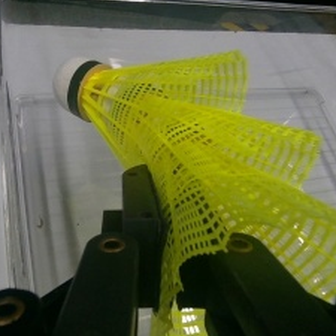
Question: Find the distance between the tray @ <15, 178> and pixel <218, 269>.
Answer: Around 14.7 cm

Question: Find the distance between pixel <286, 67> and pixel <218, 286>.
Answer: Around 27.6 cm

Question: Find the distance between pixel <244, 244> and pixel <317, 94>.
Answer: Around 26.5 cm

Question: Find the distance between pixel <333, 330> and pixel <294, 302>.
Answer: Around 0.7 cm

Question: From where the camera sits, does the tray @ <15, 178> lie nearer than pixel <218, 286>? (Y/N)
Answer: N

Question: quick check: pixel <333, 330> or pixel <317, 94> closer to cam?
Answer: Pixel <333, 330>

